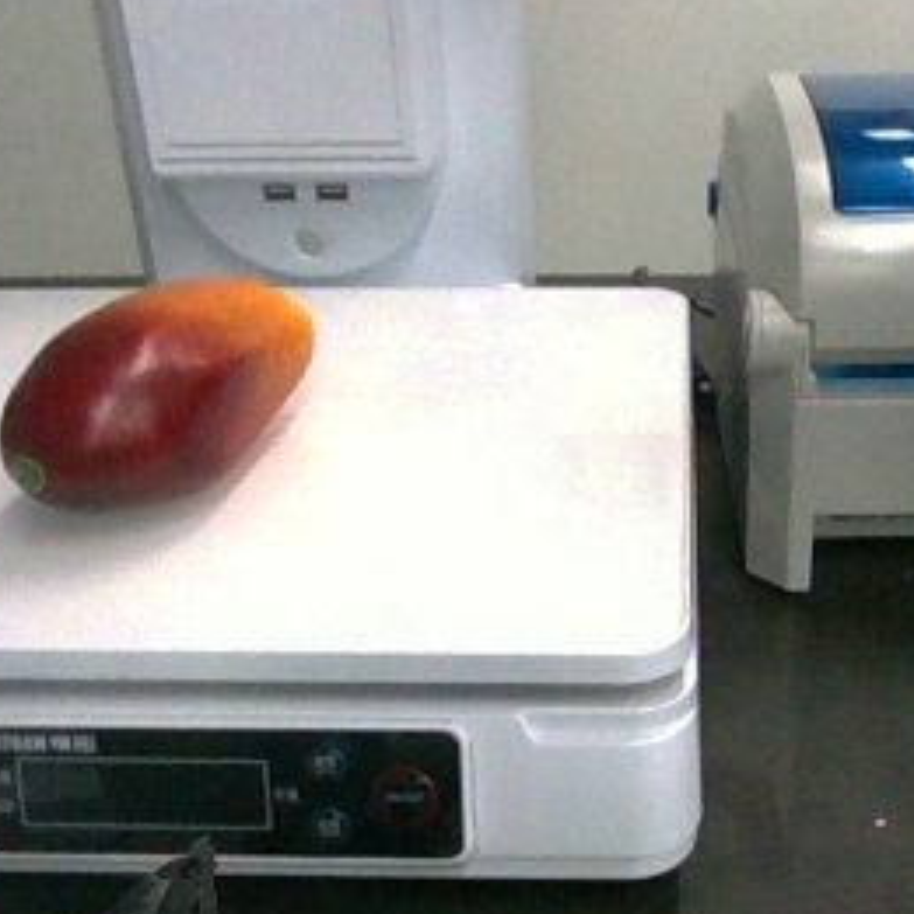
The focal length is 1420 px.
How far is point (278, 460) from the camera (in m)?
0.460
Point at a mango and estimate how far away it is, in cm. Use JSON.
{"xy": [148, 397], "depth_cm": 40.0}
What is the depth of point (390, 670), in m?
0.362
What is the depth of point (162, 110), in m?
0.607
